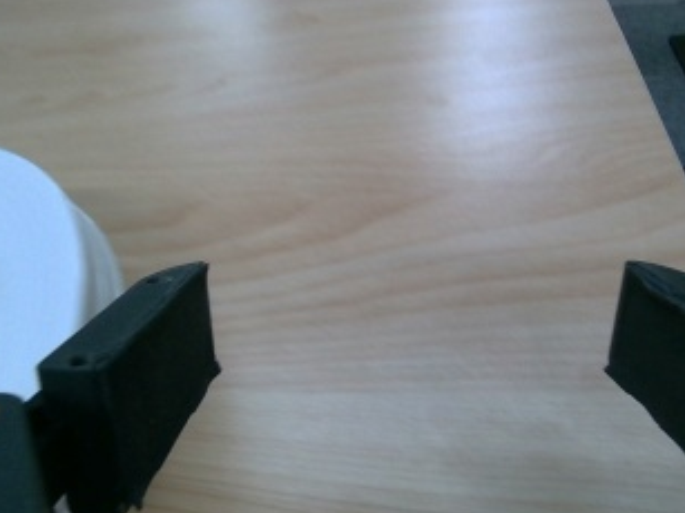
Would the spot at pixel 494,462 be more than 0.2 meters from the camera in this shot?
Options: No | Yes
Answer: No
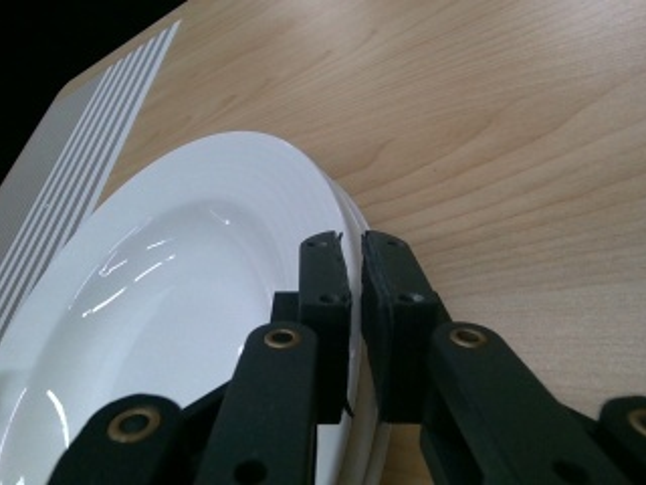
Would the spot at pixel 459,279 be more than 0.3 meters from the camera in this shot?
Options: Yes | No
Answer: No
